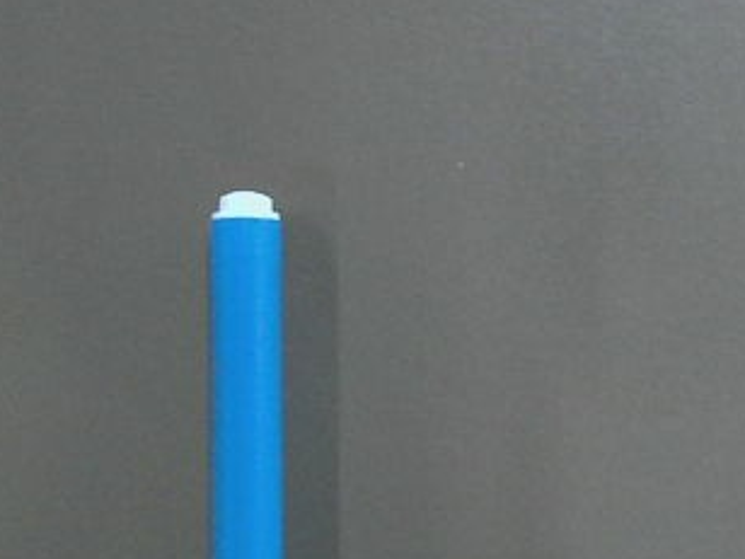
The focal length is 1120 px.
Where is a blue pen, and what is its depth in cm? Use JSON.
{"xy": [245, 226], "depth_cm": 24.8}
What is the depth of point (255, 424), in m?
0.244
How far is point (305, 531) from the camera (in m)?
0.253
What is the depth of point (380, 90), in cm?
26.3
